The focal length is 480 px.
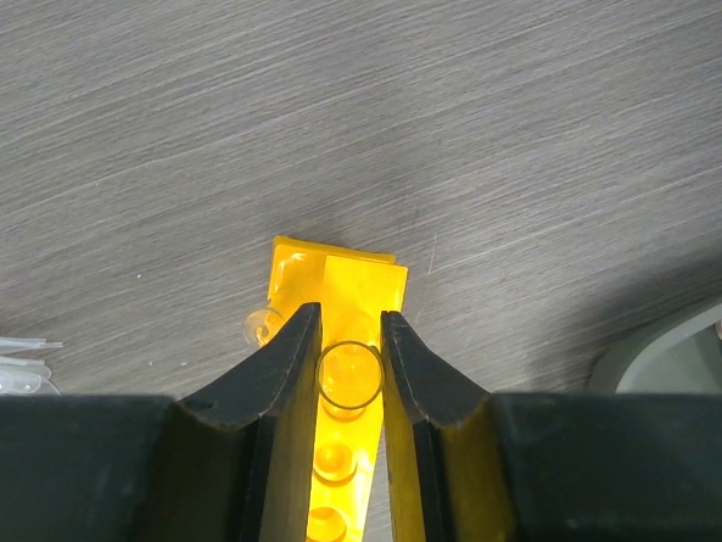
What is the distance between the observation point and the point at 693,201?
319 mm

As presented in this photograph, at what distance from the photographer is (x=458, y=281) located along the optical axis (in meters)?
0.316

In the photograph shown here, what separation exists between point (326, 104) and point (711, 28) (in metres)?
0.260

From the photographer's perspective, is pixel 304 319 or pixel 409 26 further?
pixel 409 26

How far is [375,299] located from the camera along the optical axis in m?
0.220

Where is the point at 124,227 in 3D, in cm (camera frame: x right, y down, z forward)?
(-15.3, -2.8, 30.6)

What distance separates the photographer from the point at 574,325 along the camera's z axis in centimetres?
32.1

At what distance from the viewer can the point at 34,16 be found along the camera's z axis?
29.6cm

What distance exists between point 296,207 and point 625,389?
219 millimetres

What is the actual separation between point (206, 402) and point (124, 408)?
0.148ft

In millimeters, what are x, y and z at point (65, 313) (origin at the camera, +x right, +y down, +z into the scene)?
(-193, 28, 307)

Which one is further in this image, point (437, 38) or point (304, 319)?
point (437, 38)

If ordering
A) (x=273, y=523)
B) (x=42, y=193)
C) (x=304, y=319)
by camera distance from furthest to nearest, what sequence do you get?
(x=42, y=193), (x=304, y=319), (x=273, y=523)

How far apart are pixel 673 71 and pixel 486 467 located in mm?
367

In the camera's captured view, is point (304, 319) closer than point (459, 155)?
Yes

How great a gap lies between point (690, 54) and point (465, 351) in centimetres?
24.8

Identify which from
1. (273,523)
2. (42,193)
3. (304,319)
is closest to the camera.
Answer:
(273,523)

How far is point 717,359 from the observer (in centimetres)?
32.2

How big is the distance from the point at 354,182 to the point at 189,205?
0.354ft

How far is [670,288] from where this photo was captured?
0.322 meters

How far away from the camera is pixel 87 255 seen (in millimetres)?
306

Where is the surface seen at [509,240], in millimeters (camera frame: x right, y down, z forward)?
(98, -20, 316)

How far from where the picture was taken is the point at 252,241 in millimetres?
309
